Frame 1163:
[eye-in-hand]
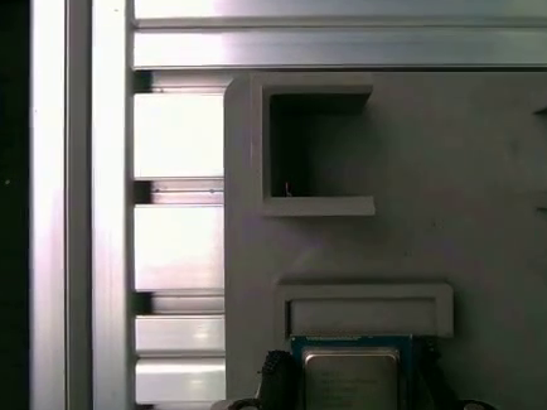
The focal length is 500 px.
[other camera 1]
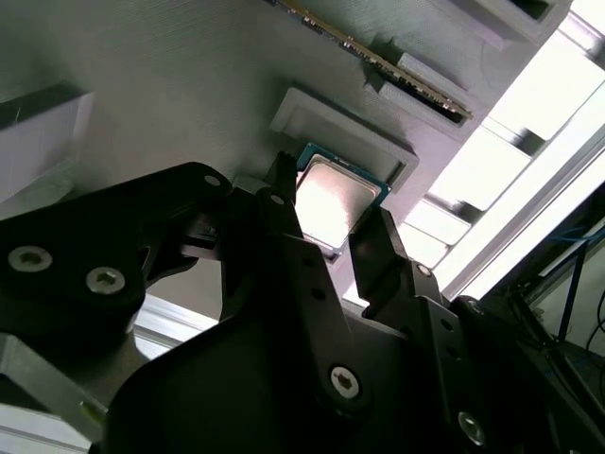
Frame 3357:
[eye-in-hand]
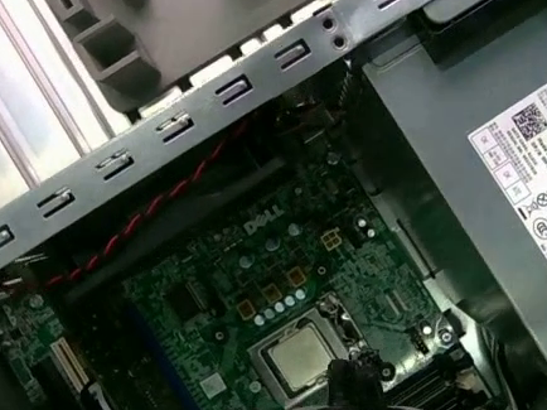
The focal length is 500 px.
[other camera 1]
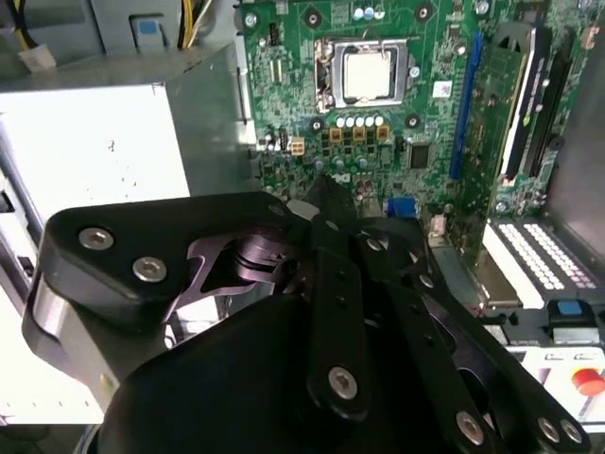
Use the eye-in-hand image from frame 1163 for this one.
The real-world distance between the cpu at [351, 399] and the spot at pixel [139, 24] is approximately 14.8 cm.
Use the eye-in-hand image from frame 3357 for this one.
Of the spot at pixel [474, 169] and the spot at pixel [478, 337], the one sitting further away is the spot at pixel [478, 337].
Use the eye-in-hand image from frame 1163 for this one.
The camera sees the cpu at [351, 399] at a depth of 14.8 cm.
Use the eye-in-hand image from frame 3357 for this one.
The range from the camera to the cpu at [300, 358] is 31.0 cm.
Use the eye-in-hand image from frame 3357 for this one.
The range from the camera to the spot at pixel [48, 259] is 18.6 cm.
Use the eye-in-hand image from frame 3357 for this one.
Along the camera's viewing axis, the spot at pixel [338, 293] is 31.3 cm out.
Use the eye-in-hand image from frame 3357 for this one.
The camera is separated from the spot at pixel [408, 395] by 30.7 cm.
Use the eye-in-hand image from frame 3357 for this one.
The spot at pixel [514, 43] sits 16.7 cm from the camera.
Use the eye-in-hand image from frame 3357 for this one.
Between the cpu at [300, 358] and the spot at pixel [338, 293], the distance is 4.6 cm.
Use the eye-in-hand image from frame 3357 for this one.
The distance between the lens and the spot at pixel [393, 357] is 31.1 cm.
